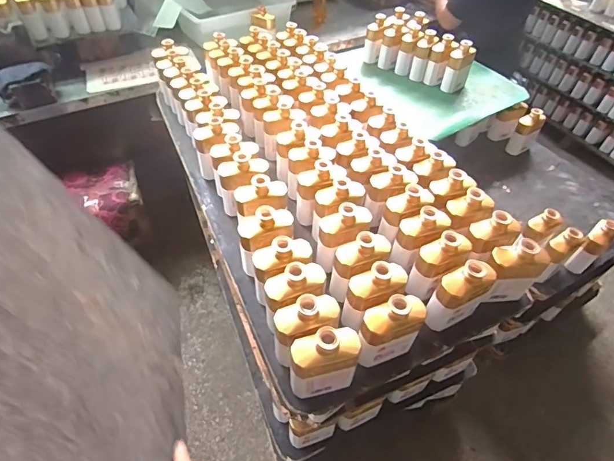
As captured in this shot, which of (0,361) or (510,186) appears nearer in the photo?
(0,361)

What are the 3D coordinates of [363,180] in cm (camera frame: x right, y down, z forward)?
(14.1, -12.4, 95.8)

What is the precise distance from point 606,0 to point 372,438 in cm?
250.2

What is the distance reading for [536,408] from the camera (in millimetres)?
1446

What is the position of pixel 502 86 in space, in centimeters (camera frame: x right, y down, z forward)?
(82.0, -60.2, 160.9)

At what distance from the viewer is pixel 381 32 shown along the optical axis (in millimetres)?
1551

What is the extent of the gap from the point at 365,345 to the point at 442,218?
1.098ft

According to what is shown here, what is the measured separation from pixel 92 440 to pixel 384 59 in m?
1.60

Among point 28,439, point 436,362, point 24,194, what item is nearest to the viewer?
point 28,439

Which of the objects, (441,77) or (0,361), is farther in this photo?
(441,77)

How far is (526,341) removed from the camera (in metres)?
1.54

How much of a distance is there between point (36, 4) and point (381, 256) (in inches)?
62.08

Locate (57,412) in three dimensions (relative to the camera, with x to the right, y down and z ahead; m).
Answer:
(-0.255, 0.186, 0.398)

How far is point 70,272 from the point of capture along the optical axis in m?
0.54

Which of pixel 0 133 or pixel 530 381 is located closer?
pixel 0 133

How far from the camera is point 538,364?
4.914 ft

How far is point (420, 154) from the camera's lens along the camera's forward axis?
3.244ft

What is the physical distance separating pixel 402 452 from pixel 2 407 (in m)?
1.22

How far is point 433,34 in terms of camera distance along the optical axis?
147.1cm

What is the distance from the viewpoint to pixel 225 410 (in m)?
1.35

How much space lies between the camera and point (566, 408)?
140.0 cm

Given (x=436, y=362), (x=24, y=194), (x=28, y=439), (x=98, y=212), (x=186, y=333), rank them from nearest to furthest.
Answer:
(x=28, y=439) < (x=24, y=194) < (x=436, y=362) < (x=98, y=212) < (x=186, y=333)

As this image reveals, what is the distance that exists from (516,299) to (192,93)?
1025 millimetres
